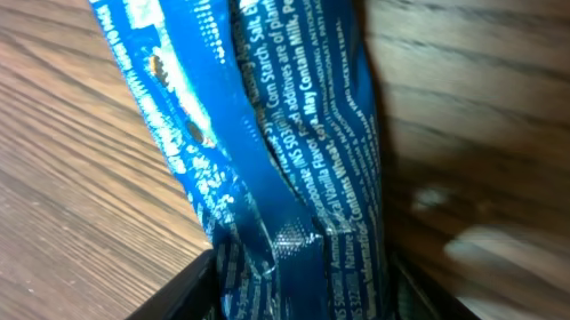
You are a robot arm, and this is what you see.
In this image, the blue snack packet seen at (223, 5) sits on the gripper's left.
